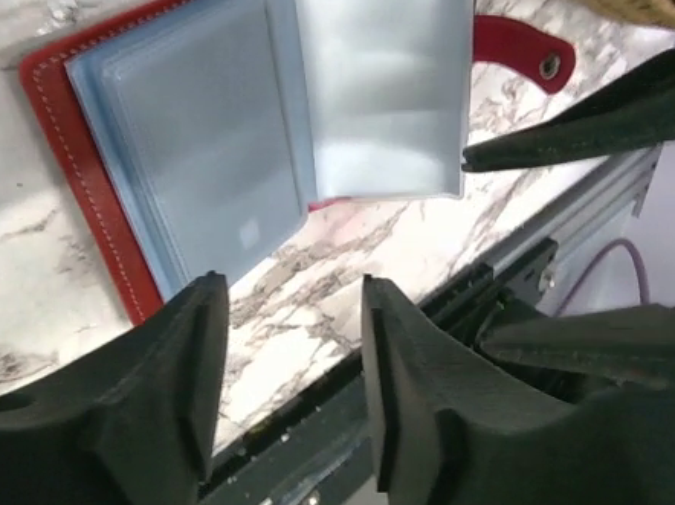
Query: Distance of the point at <306, 342> from the lens, in centimetres?
Result: About 30.5 cm.
Query: please estimate depth for the point at <445, 243>
Report lengths in centimetres.
Result: It's about 36.9 cm away.
Query: Compare the point at <66, 409> with the point at <431, 9>: which one is closer to the camera?
Result: The closer one is the point at <66, 409>.
